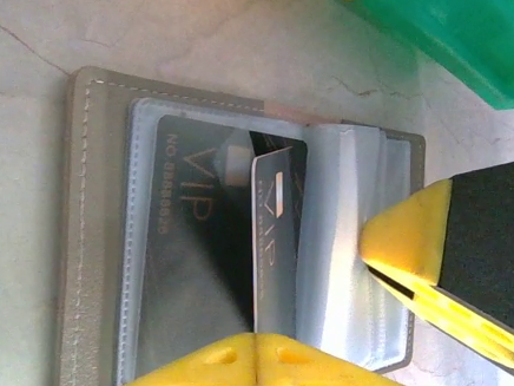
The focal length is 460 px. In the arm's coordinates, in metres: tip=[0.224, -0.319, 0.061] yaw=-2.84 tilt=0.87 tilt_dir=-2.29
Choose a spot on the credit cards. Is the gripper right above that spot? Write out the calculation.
Credit cards: at (277, 242)
Where the gripper would land: (162, 322)
Offset right in the picture ≈ 0.038 m
Offset up in the picture ≈ 0.017 m
Picture right, in the arm's axes = (cos(yaw), sin(yaw)) = (cos(-2.84), sin(-2.84)) = (-0.955, -0.297)
Picture up, in the arm's axes = (-sin(yaw), cos(yaw)) = (0.297, -0.955)
Move = offset right × picture right + offset up × picture up = 0.038 × (-0.955, -0.297) + 0.017 × (0.297, -0.955) = (-0.031, -0.028) m
Goal = tip + move = (0.224, -0.319) + (-0.031, -0.028) = (0.193, -0.347) m
Distance to move = √((-0.031)² + (-0.028)²) = 0.042 m
Lined up (within 0.02 m)? 0.042 ≥ 0.02, so no
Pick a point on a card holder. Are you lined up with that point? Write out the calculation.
Card holder: at (94, 254)
Where the gripper would land: (162, 322)
Offset right in the picture ≈ -0.015 m
Offset up in the picture ≈ 0.018 m
Picture right, in the arm's axes = (cos(yaw), sin(yaw)) = (cos(-2.84), sin(-2.84)) = (-0.955, -0.297)
Picture up, in the arm's axes = (-sin(yaw), cos(yaw)) = (0.297, -0.955)
Move = offset right × picture right + offset up × picture up = -0.015 × (-0.955, -0.297) + 0.018 × (0.297, -0.955) = (0.020, -0.013) m
Goal = tip + move = (0.224, -0.319) + (0.020, -0.013) = (0.244, -0.332) m
Distance to move = √(0.020² + (-0.013)²) = 0.024 m
Lined up (within 0.02 m)? 0.024 ≥ 0.02, so no
